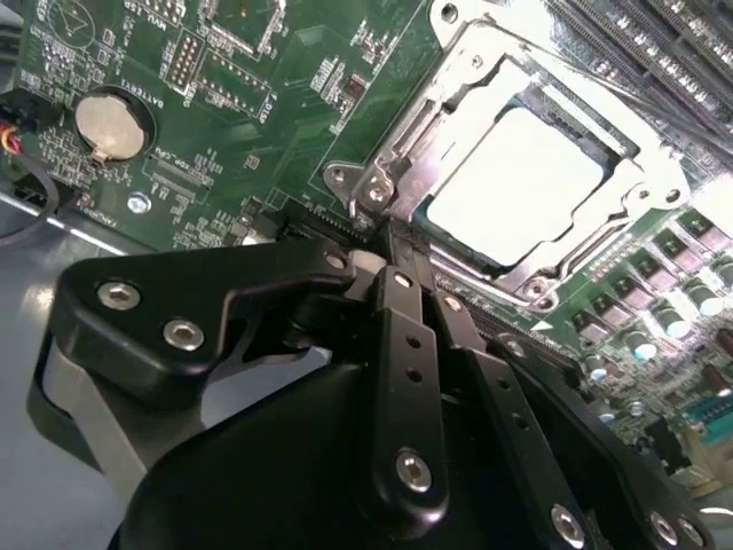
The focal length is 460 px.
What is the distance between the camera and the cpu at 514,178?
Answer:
5.5 inches
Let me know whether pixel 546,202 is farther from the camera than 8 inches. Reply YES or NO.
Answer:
NO
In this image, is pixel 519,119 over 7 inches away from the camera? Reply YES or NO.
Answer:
NO
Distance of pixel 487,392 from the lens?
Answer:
3.6 inches
